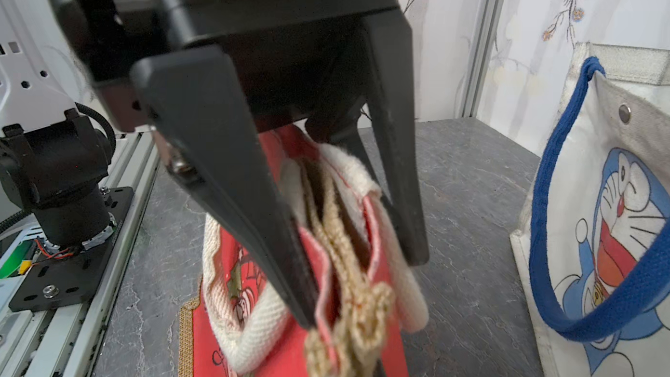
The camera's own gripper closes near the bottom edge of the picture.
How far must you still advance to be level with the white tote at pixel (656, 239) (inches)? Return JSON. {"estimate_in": 2.9}
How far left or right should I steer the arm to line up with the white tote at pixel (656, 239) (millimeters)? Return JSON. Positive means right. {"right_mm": 156}
